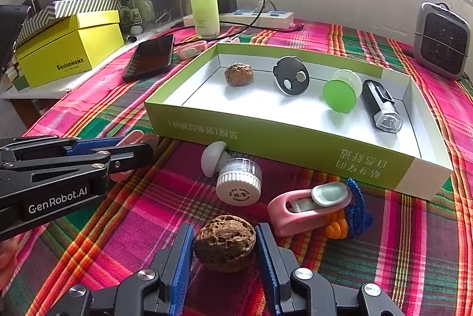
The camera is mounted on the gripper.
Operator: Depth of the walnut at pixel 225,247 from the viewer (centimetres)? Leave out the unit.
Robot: 10.3
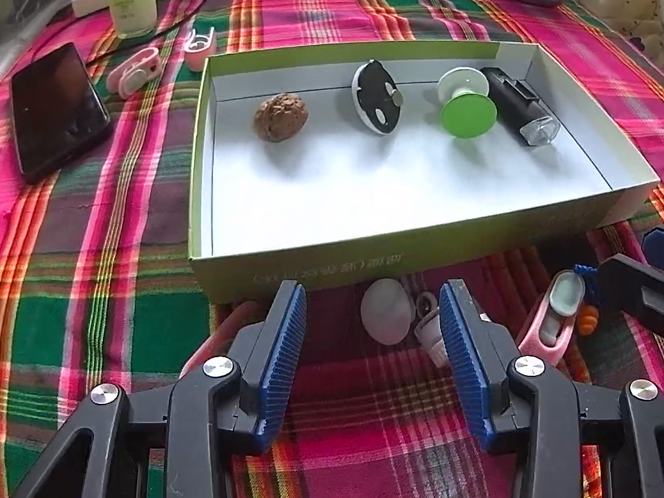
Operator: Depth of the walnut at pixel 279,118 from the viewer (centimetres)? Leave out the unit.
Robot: 20.2
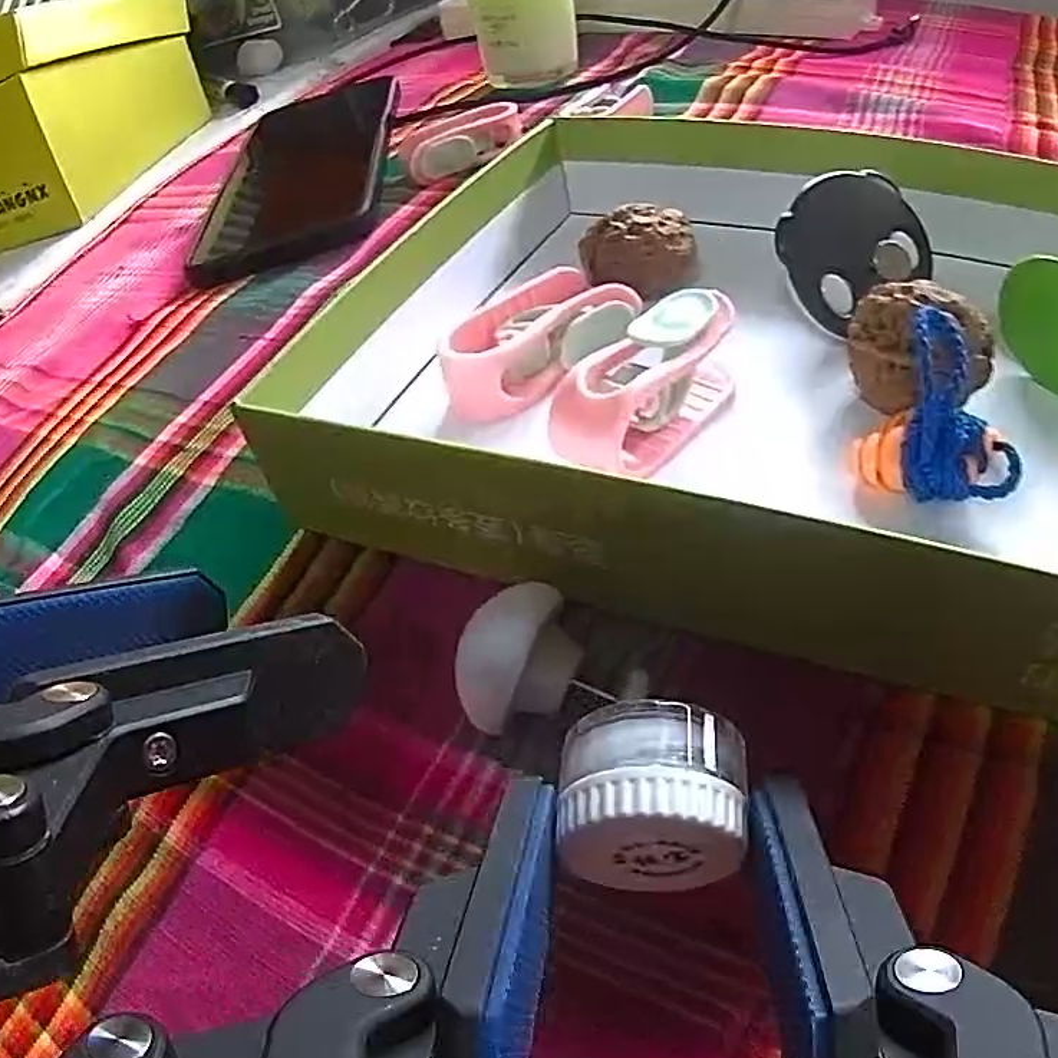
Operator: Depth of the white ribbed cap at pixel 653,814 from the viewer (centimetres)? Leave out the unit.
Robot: 11.0
